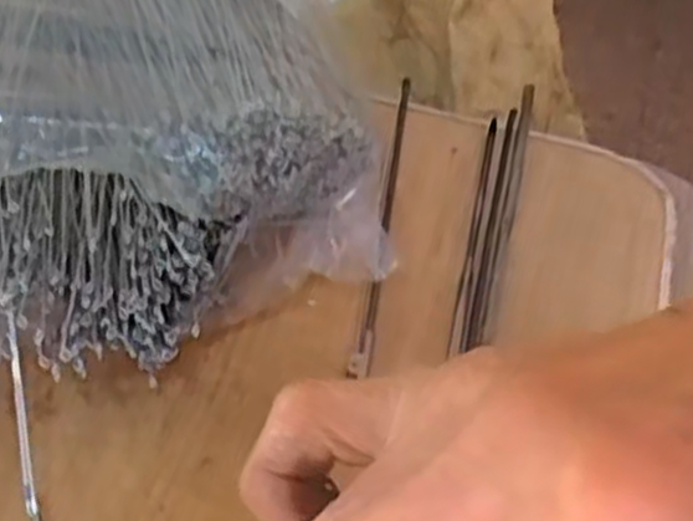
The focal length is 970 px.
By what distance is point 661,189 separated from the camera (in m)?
0.40

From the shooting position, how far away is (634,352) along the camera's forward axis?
178 millimetres

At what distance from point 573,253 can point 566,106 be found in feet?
0.41

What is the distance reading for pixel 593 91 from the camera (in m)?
1.48

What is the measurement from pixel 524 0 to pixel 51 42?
0.23 meters

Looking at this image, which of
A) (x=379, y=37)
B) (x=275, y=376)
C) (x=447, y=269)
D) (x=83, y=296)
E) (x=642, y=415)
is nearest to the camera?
(x=642, y=415)

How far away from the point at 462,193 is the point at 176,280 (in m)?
0.14

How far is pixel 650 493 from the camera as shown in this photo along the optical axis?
5.71 inches

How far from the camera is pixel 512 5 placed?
45.4 centimetres

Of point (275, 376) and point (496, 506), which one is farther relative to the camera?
point (275, 376)

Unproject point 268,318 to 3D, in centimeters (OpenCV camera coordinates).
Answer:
(-2.7, 2.0, 33.2)

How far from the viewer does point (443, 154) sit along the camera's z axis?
39.9 cm

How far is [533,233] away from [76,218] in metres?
0.17

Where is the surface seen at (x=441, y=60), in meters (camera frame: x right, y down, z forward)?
(0.043, -0.092, 0.451)

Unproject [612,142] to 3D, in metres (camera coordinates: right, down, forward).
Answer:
(0.397, -0.177, 1.509)

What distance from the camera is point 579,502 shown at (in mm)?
146

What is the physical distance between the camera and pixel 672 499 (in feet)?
0.48

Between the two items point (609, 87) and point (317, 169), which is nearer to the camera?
point (317, 169)

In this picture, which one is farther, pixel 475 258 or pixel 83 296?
pixel 475 258

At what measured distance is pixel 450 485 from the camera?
6.37 inches

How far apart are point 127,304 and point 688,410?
17.8cm

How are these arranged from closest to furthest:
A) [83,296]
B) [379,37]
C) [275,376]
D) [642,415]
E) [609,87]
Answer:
1. [642,415]
2. [83,296]
3. [275,376]
4. [379,37]
5. [609,87]

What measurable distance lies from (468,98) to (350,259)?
13.8 cm
